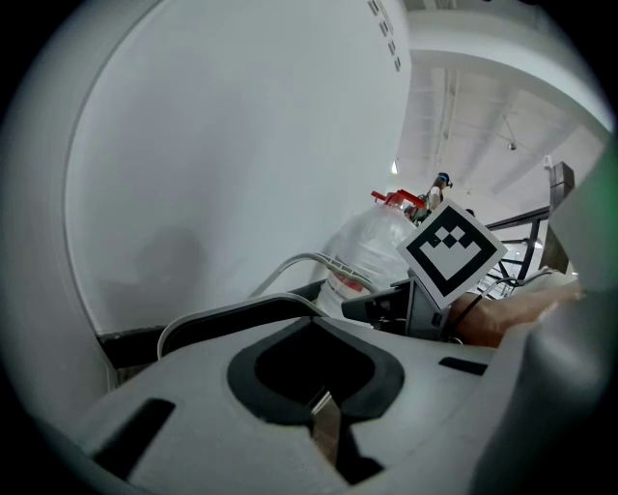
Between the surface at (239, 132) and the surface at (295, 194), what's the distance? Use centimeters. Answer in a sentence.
Taking depth into account, the surface at (239, 132) and the surface at (295, 194) are 18.4 centimetres apart.

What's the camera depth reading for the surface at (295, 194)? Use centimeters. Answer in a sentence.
Judging by eye, the surface at (295, 194) is 34.3 centimetres from the camera.

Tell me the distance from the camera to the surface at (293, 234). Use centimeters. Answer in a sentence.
Along the camera's viewing axis, the surface at (293, 234) is 39.1 centimetres out.

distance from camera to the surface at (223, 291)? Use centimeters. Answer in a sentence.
From the viewpoint of this photo, the surface at (223, 291) is 28.4 centimetres away.

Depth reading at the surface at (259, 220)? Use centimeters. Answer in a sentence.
From the viewpoint of this photo, the surface at (259, 220) is 29.2 centimetres away.

